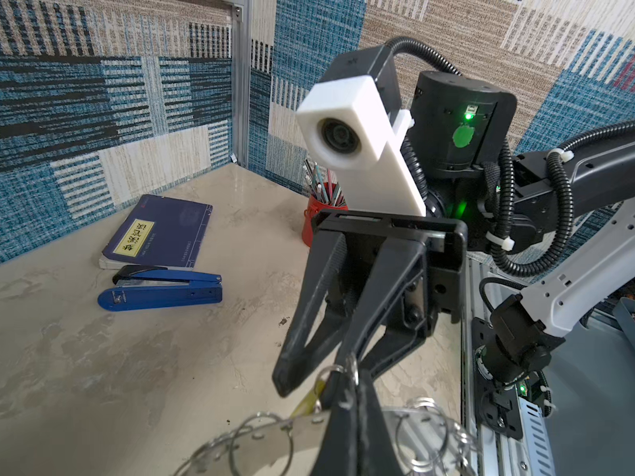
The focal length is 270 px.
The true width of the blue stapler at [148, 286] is 61 mm.
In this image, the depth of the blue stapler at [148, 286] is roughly 398 mm.
